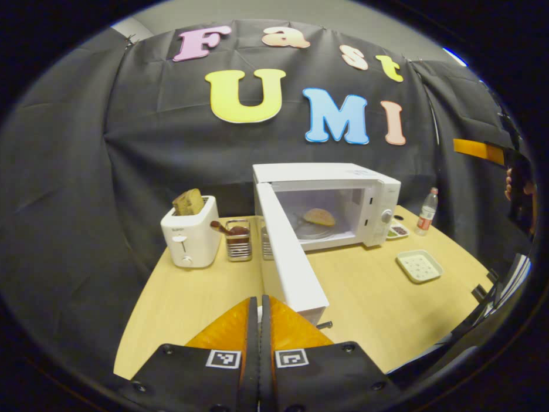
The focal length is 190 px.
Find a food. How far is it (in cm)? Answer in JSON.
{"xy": [319, 216], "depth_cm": 65.5}
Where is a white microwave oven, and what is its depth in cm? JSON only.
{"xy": [353, 176], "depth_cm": 49.6}
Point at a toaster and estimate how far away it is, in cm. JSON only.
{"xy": [189, 237], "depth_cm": 46.2}
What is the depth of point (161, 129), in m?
0.622
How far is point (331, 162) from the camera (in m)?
0.837
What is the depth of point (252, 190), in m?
0.794
